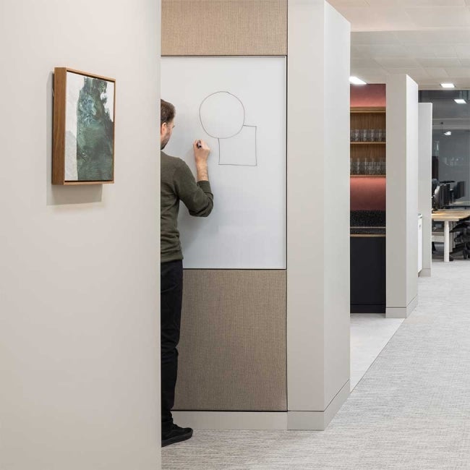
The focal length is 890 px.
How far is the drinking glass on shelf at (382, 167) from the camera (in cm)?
1089.8
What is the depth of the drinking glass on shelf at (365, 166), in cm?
1094.5
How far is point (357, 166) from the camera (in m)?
10.984
